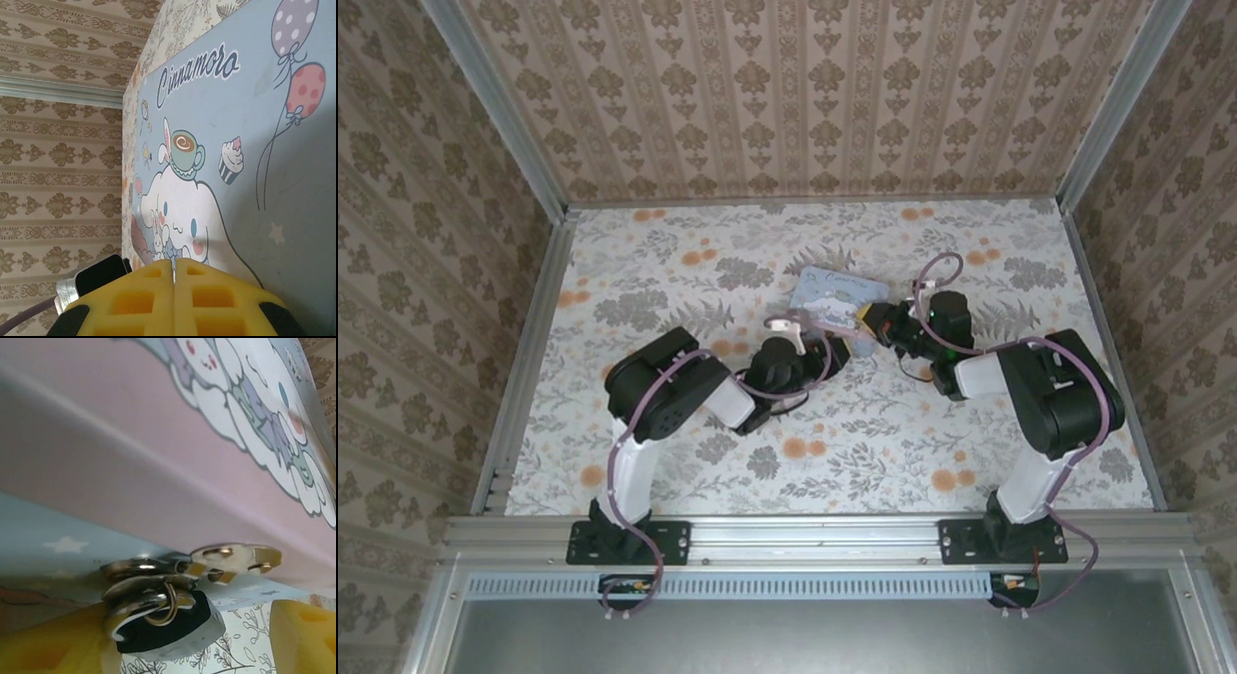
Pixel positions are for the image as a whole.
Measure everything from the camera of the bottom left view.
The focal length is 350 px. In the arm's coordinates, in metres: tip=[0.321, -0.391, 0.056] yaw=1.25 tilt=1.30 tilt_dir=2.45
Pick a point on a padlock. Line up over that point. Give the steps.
Padlock: pixel (137, 593)
Spot straight below the gripper: (198, 615)
Offset right in the picture: about -0.023 m
Offset up in the picture: about 0.000 m
Picture right, in the arm's axes = (cos(yaw), sin(yaw)) = (cos(1.25), sin(1.25)) = (0.315, 0.949)
Picture up, in the arm's axes = (-sin(yaw), cos(yaw)) = (-0.949, 0.315)
Move = offset right * picture right + offset up * picture up = -0.023 * (0.315, 0.949) + 0.000 * (-0.949, 0.315) = (-0.007, -0.022) m
Goal = tip + move = (0.321, -0.391) + (-0.007, -0.022) = (0.314, -0.413) m
Length of the move = sqrt((-0.007)^2 + (-0.022)^2) = 0.023 m
Lined up already (within 0.02 m)? 0.023 >= 0.02, so no
